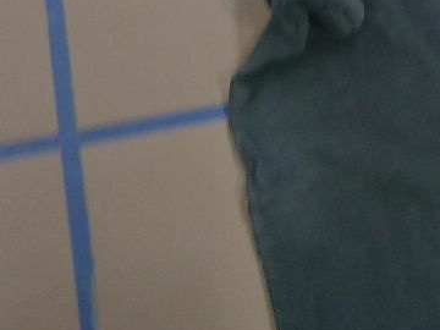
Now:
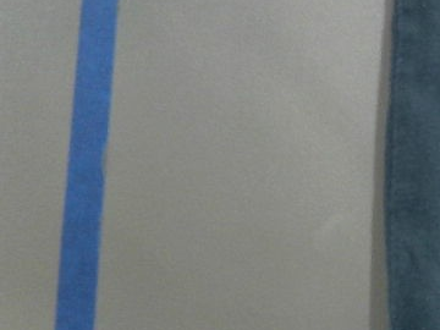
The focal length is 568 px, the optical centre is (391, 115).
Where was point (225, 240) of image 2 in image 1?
out of view
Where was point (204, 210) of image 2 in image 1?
out of view
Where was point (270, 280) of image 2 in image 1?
out of view
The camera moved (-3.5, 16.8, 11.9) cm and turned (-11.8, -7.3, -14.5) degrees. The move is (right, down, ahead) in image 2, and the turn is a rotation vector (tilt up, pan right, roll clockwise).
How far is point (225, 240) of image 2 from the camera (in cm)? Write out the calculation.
In image 1: out of view, so can't triangulate
Estimated depth ≈ 16.1 cm
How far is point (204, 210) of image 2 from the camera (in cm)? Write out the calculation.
In image 1: out of view, so can't triangulate
Estimated depth ≈ 16.1 cm
